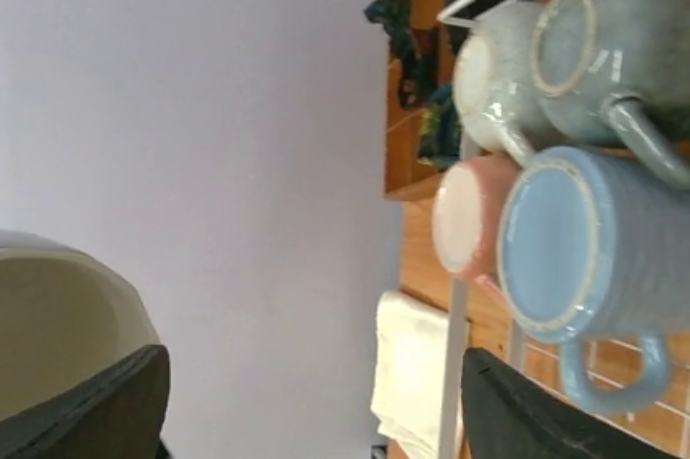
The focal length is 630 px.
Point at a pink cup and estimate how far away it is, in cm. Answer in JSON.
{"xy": [471, 195], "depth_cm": 39.7}
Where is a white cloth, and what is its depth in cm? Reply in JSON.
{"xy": [411, 326], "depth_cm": 79.3}
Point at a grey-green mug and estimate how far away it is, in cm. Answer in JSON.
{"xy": [647, 50], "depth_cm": 27.6}
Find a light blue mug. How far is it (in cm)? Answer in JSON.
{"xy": [611, 253], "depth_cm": 28.2}
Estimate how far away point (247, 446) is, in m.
0.927
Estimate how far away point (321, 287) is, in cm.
92.6
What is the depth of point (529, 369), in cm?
56.5
